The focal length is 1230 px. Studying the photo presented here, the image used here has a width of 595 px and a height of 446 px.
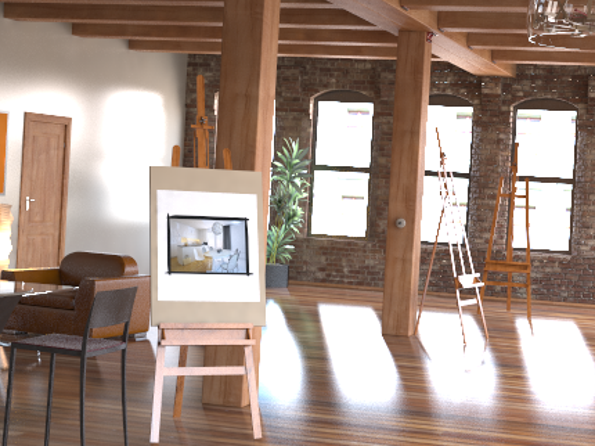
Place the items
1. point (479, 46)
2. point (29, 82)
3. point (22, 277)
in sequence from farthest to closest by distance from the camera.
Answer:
point (29, 82)
point (479, 46)
point (22, 277)

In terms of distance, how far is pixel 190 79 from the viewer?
18.4 metres

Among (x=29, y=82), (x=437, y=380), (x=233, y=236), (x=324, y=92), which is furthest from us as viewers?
(x=324, y=92)

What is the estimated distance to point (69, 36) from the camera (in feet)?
49.9

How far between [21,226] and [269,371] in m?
5.69

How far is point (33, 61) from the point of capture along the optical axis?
47.6 feet

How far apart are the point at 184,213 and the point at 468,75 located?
10.2 meters

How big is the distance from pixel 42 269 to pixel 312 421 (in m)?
4.51

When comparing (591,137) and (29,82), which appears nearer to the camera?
(29,82)

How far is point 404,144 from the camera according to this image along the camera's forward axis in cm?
1233

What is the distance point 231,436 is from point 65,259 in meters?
4.83

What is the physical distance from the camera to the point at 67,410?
7.89 meters

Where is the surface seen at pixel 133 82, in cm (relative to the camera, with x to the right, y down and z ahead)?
(-221, -191, 1684)

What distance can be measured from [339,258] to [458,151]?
2.30m

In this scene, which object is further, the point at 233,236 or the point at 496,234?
the point at 496,234

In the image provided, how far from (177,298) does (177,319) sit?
0.12 meters

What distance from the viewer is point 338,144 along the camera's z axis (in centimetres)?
1784

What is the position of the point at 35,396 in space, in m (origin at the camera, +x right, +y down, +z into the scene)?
(-1.72, 1.14, 8.32)

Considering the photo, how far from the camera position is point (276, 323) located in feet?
42.6

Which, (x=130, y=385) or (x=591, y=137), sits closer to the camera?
(x=130, y=385)

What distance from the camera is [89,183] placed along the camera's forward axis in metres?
15.9

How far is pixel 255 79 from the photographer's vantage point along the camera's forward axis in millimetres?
8143

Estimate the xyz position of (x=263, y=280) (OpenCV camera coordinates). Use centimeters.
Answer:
(-20, 34, 746)
